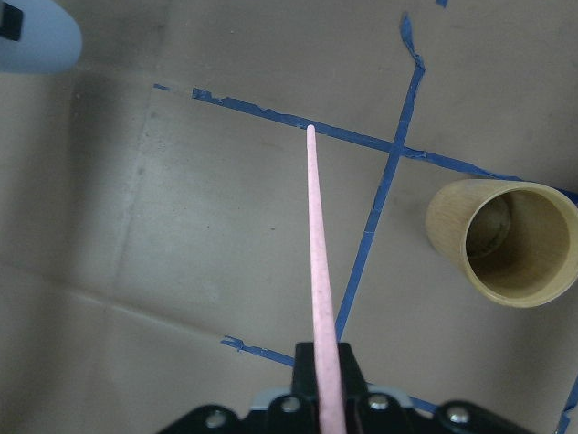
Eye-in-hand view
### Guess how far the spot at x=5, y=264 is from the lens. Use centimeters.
I'd estimate 48 cm.

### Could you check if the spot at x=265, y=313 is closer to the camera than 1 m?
Yes

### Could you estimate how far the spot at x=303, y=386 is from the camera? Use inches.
About 5 in.

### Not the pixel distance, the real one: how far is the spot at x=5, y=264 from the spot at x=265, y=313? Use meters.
Best guess: 0.30 m.

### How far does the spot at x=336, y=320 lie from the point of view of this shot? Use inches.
Looks like 17 in.

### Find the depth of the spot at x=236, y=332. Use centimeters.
Around 45 cm.

